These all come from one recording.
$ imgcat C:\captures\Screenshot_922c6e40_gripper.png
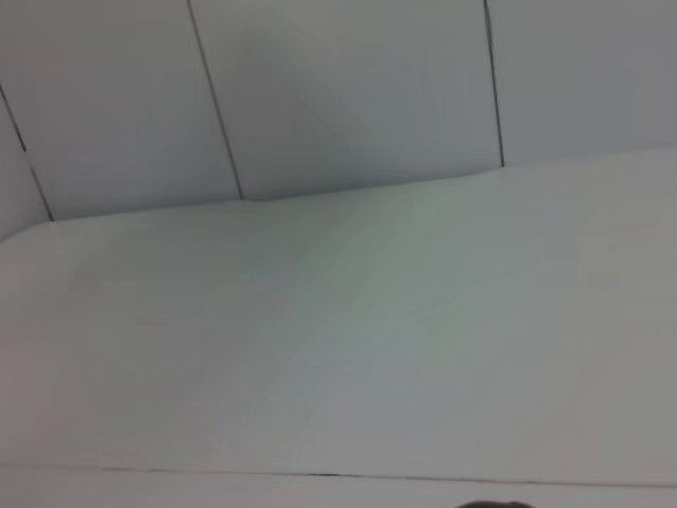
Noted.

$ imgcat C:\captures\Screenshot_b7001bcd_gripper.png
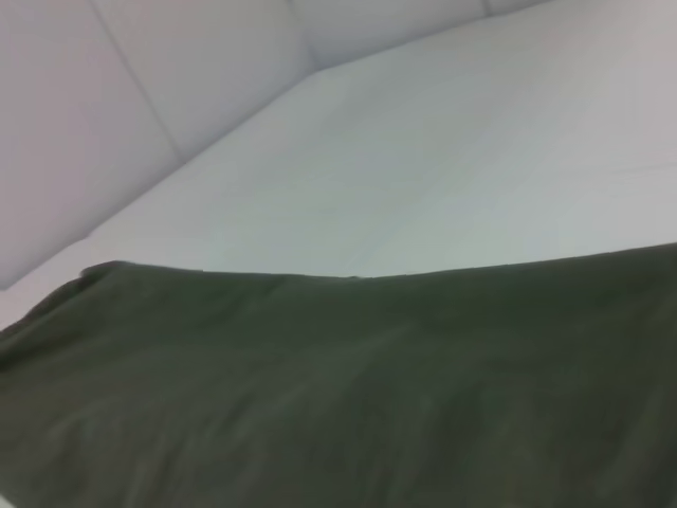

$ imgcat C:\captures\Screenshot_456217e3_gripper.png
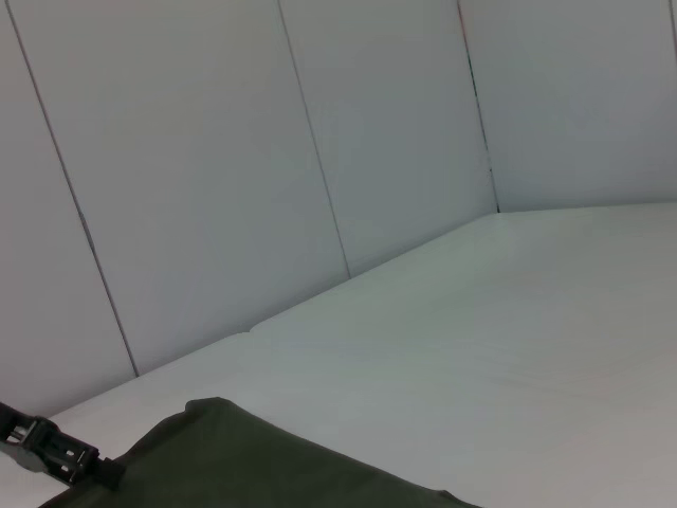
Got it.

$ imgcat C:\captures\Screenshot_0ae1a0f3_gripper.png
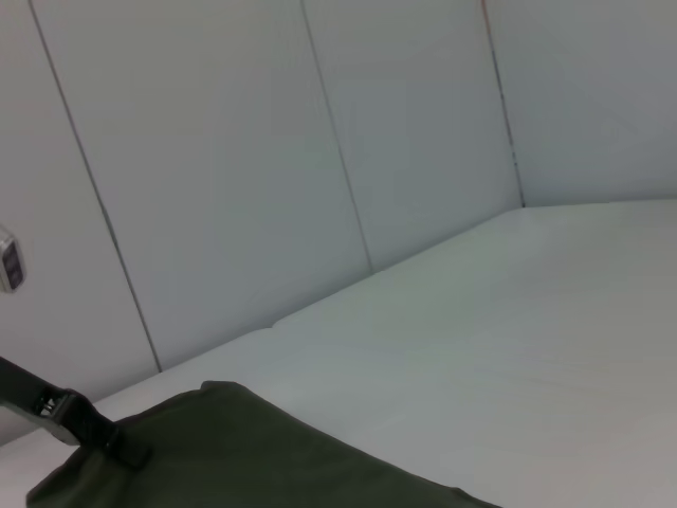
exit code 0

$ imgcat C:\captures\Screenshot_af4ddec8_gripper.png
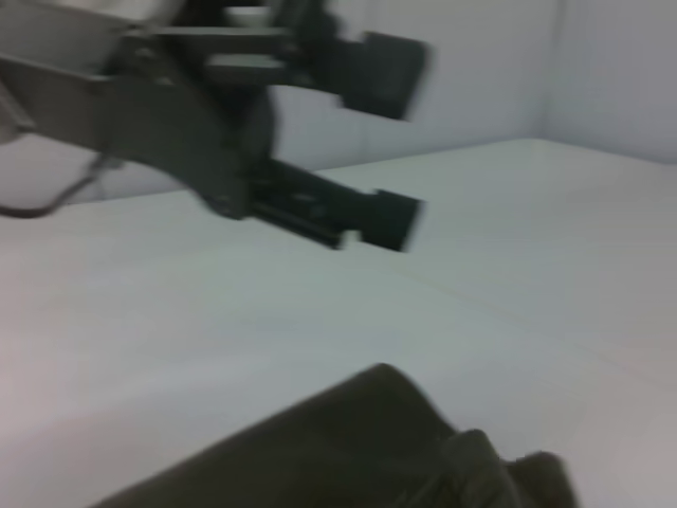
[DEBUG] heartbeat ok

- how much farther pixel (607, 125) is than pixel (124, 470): 72.4 cm.
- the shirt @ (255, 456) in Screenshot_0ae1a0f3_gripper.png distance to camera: 54.6 cm.
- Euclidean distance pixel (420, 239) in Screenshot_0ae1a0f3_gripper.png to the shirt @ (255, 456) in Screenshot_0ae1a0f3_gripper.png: 65.0 cm.
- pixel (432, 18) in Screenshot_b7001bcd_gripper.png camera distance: 107.3 cm.
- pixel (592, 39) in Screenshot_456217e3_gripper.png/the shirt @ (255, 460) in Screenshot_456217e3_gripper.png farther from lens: Pixel (592, 39) in Screenshot_456217e3_gripper.png.
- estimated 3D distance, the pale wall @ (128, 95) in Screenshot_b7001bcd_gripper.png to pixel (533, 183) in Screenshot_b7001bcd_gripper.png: 72.2 cm.
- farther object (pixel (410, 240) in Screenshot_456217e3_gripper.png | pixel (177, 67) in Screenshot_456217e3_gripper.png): Pixel (410, 240) in Screenshot_456217e3_gripper.png.
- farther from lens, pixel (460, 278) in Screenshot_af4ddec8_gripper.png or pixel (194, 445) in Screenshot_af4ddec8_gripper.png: Pixel (460, 278) in Screenshot_af4ddec8_gripper.png.
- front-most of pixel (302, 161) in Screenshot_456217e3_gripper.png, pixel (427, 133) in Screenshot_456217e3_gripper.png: Pixel (302, 161) in Screenshot_456217e3_gripper.png.
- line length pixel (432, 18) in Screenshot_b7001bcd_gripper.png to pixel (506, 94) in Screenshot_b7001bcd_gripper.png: 45.8 cm.
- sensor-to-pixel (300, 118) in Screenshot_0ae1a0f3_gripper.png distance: 98.3 cm.
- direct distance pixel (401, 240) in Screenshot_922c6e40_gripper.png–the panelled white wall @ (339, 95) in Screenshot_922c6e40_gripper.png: 26.4 cm.
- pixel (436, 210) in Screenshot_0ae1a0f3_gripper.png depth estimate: 114.6 cm.
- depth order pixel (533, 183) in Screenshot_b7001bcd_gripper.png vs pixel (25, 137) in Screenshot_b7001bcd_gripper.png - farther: Pixel (25, 137) in Screenshot_b7001bcd_gripper.png.
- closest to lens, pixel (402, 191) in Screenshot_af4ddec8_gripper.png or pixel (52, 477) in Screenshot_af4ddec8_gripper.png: Pixel (52, 477) in Screenshot_af4ddec8_gripper.png.
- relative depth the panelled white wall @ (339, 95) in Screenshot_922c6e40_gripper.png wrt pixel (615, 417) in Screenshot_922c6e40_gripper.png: 49.0 cm.
